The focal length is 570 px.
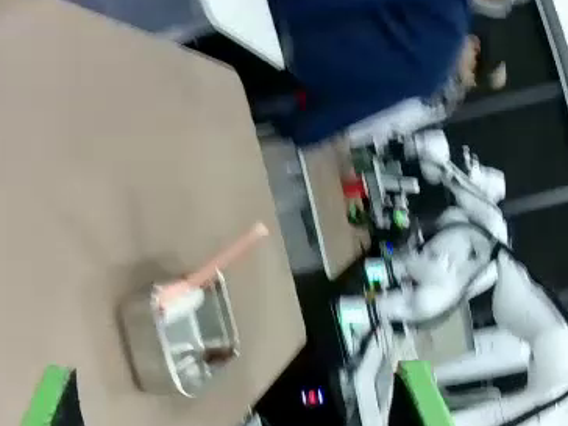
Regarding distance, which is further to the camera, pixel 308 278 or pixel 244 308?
pixel 308 278

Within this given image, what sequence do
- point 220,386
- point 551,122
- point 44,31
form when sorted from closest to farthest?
point 44,31, point 220,386, point 551,122

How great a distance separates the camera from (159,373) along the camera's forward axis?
565 millimetres

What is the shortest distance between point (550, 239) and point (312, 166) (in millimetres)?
2839

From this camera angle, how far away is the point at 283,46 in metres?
1.900

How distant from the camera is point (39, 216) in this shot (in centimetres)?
49.9

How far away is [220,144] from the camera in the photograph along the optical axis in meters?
0.993

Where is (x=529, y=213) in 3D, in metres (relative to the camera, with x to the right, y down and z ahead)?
(1.937, -0.004, 4.187)

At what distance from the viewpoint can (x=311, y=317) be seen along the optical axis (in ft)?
6.659

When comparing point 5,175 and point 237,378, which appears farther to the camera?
point 237,378

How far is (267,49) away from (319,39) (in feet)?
1.265

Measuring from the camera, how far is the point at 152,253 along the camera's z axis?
0.686 m

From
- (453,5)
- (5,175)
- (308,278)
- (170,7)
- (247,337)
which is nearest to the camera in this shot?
(5,175)

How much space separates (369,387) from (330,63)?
127.2 centimetres

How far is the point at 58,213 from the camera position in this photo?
1.734 ft

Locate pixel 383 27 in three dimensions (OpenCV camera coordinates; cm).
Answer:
(33.6, -61.3, 180.1)

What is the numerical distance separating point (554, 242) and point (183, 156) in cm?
406.4

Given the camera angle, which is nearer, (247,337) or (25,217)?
(25,217)

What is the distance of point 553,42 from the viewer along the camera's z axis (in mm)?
3847

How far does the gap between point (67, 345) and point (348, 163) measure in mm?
2361

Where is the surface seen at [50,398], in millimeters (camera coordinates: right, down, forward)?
(-53, 43, 117)

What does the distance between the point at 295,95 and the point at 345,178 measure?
781 millimetres

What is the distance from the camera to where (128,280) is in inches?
24.33
